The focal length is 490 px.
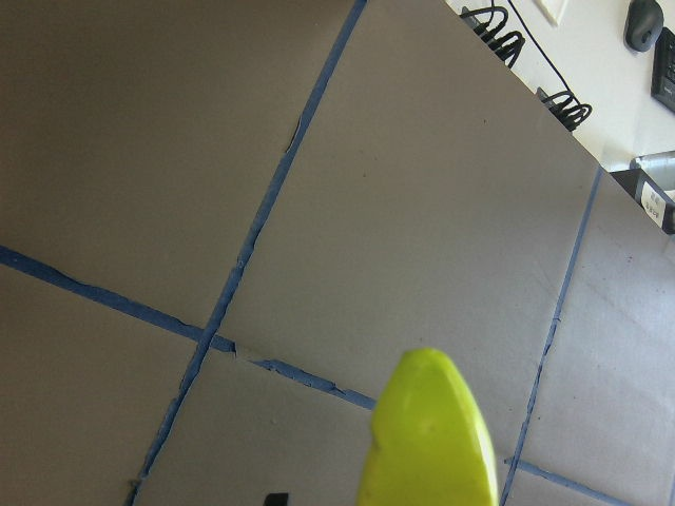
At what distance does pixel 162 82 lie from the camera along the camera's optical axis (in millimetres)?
354

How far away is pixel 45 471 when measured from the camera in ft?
1.029

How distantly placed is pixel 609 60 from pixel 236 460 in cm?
87.7

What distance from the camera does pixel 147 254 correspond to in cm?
34.8

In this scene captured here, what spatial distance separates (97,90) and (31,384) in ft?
0.647

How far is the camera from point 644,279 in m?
0.719

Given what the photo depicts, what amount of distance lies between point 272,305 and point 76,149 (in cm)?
18.0

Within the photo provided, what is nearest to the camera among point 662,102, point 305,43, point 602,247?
point 305,43

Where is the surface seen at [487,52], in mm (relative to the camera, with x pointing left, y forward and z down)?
(-164, 538, -224)

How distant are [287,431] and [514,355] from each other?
28.9 centimetres

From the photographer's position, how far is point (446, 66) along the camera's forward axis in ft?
1.655

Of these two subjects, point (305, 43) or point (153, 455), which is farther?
point (305, 43)

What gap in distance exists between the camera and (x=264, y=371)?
1.295 ft

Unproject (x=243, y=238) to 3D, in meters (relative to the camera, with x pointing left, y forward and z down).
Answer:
(0.075, 0.386, -0.013)

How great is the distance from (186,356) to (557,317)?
0.452 metres

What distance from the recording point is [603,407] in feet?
2.162

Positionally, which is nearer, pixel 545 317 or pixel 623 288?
pixel 545 317

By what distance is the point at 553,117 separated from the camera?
0.601 metres

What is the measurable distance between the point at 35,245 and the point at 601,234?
2.124 ft

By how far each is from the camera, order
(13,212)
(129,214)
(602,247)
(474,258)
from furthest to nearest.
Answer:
(602,247)
(474,258)
(129,214)
(13,212)

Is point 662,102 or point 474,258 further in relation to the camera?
point 662,102

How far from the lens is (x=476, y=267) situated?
528 millimetres

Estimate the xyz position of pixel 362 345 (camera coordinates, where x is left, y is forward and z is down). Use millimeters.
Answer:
(-22, 447, 82)
